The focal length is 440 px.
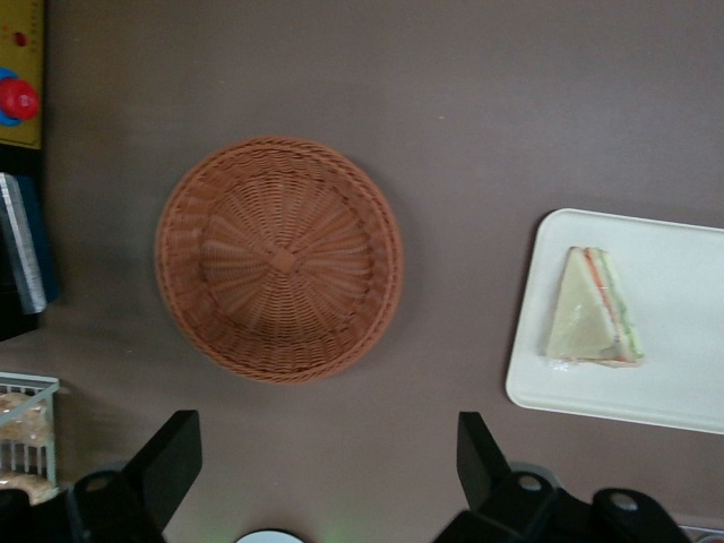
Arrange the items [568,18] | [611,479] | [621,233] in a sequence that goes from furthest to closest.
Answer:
1. [611,479]
2. [621,233]
3. [568,18]

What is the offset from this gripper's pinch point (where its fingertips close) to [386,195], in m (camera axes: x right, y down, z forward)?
(0.038, -0.153, 0.375)

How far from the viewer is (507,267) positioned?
1.807 ft

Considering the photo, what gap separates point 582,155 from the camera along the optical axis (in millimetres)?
520

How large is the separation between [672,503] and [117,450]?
0.785m

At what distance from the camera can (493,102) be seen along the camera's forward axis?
1.679 feet

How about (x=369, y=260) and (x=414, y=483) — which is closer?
(x=369, y=260)

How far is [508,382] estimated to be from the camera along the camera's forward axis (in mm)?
576

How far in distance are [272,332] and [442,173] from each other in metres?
0.294

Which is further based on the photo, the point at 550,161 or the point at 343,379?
the point at 343,379

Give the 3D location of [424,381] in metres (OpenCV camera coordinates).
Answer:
(0.080, 0.139, 0.586)

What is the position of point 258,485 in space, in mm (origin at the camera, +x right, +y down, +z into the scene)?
(-154, 301, 630)

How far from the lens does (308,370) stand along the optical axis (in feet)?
1.752

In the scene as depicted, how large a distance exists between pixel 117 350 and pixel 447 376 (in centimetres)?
44.9

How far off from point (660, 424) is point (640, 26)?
19.48 inches

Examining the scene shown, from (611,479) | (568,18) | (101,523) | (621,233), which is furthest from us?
(611,479)

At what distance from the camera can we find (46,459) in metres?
0.620

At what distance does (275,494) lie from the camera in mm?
631

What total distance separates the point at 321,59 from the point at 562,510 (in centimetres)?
52.2

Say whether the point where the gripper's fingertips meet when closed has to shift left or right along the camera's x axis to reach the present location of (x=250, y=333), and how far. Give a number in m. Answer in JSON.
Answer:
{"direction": "left", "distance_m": 0.137}

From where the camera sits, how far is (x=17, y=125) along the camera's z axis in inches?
19.09

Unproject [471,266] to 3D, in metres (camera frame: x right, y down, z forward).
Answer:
(0.133, -0.014, 0.553)

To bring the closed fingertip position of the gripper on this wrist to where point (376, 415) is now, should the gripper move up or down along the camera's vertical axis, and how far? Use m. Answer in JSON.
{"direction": "down", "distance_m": 0.137}

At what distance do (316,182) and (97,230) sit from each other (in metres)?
0.293

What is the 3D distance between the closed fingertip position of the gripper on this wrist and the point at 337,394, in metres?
0.446

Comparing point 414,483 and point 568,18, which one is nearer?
point 568,18

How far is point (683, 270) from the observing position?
1.777 feet
